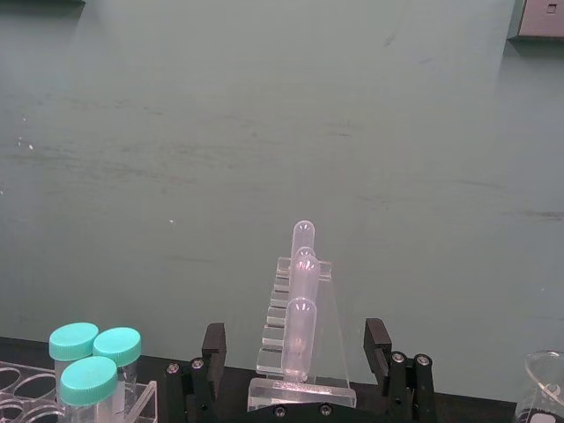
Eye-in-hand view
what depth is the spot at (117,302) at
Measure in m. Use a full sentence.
In this image, the depth of the spot at (117,302) is roughly 0.839 m.
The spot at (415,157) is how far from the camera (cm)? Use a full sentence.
From the lens, the spot at (415,157) is about 66.9 cm away.
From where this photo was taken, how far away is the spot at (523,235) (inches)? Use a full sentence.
The distance from the camera to the spot at (523,235) is 26.6 in.
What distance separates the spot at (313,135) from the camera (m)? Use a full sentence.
Looking through the camera, the spot at (313,135) is about 0.685 m away.
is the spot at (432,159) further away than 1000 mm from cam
No
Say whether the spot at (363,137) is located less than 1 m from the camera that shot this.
Yes
